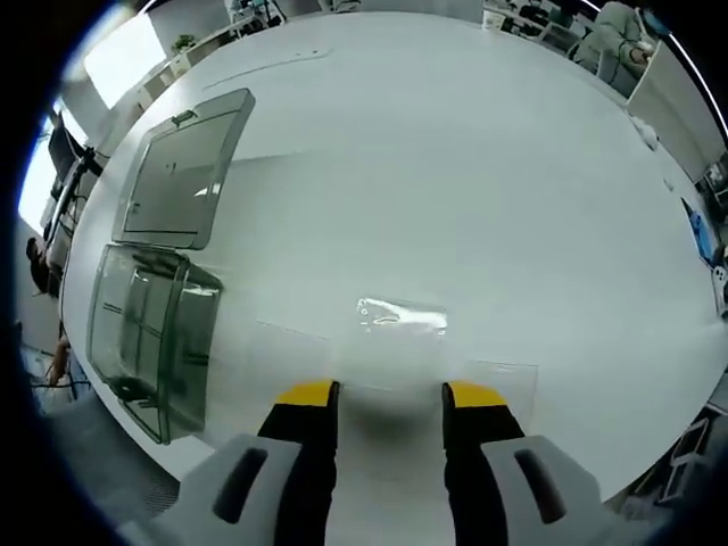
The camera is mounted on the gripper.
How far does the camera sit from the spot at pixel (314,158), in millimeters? roughly 174 millimeters
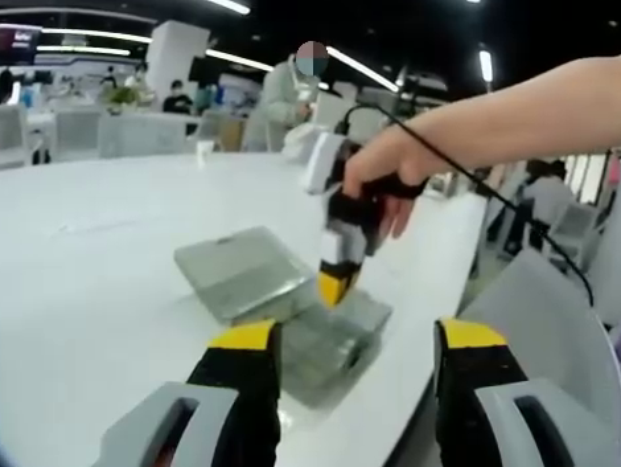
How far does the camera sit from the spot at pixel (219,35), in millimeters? roughly 4553 millimeters
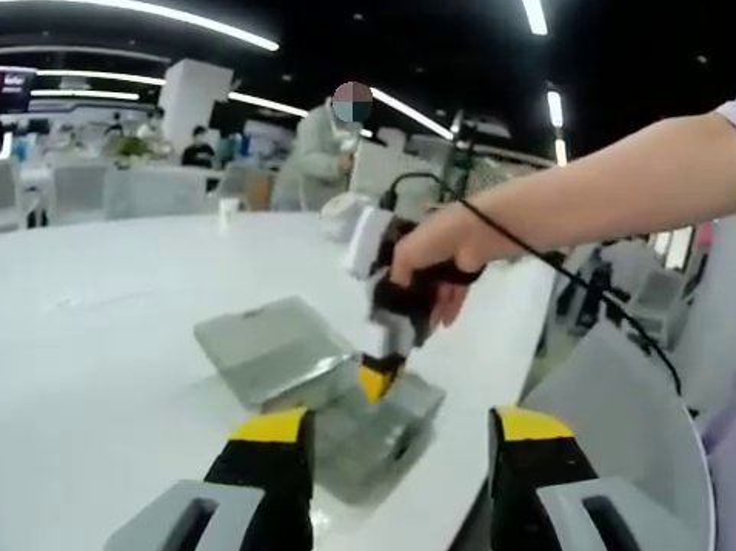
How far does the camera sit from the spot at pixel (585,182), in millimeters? roughly 180 millimeters
